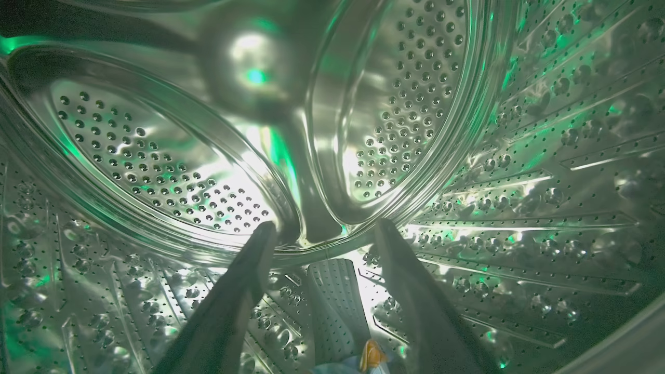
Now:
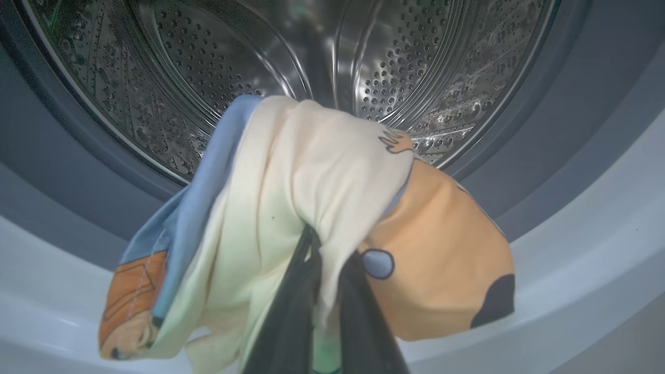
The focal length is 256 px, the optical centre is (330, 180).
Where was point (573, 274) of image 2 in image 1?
out of view
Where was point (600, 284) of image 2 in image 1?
out of view
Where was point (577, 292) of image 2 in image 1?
out of view
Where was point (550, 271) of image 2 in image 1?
out of view
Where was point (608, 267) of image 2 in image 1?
out of view
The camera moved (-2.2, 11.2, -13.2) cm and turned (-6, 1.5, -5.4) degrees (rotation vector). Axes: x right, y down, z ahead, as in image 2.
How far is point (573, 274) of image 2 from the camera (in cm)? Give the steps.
Match in image 1: out of view, so can't triangulate
Depth by eye ≈ 15.8 cm
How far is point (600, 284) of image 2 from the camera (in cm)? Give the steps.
Match in image 1: out of view, so can't triangulate
Depth by eye ≈ 15.4 cm
